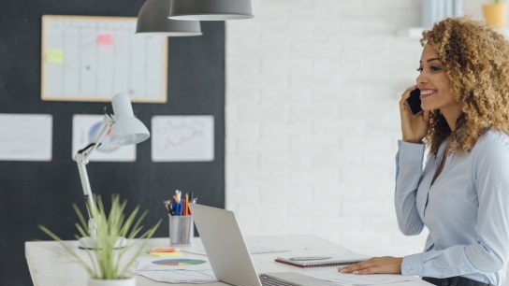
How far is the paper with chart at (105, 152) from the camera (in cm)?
406.2
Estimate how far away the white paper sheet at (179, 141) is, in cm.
415.2
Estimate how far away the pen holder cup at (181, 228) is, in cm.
291.2
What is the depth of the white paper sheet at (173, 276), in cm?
224.8
